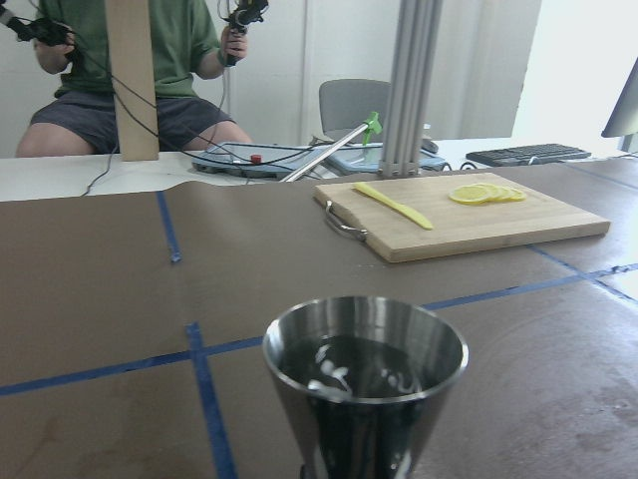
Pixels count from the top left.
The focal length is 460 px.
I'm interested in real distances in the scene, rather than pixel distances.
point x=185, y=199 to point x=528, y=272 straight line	0.449 metres
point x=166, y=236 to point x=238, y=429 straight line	0.311 metres
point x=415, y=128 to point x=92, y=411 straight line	0.633 metres
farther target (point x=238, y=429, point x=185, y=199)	point x=185, y=199
